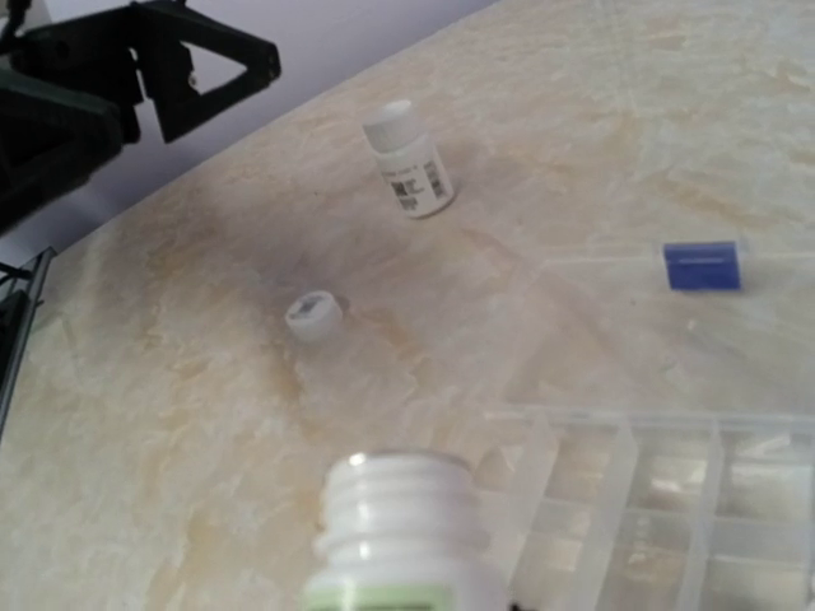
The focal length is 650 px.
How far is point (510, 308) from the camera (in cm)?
26.1
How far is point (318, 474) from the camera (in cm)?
23.1
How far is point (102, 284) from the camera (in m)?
0.496
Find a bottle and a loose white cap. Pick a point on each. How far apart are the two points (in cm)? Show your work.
Bottle: at (401, 535), depth: about 7.9 cm
Loose white cap: at (313, 313), depth: about 29.9 cm
Gap in the image plane: about 4.8 cm
Depth gap = 29.9 - 7.9 = 22.0 cm
Distance = sqrt(gap in the image plane^2 + depth gap^2) = sqrt(4.8^2 + 22.0^2) = 22.5 cm
